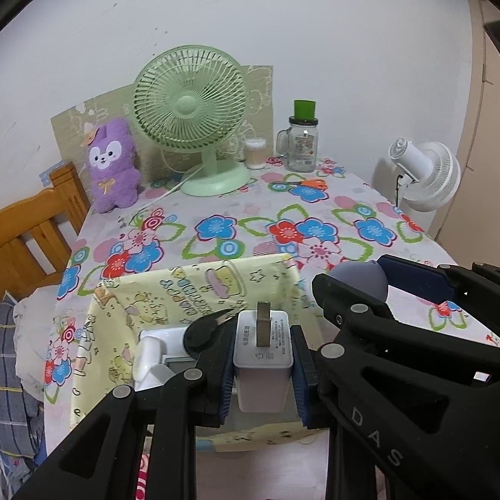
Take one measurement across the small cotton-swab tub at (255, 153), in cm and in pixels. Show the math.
Actual size: about 6.3 cm
Edges: (243, 154), (268, 152)
Size in the image = sqrt((268 - 243)^2 + (154 - 152)^2) = 25 px
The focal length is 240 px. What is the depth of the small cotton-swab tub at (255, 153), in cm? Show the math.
Distance = focal length * actual size / size in the image = 240 * 6.3 / 25 = 60.5 cm
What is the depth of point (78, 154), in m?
0.428
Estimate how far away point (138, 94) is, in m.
0.287
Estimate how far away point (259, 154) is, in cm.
56.1
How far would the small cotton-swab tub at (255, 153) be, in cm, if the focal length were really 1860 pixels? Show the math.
Distance = focal length * actual size / size in the image = 1860 * 6.3 / 25 = 468.7 cm
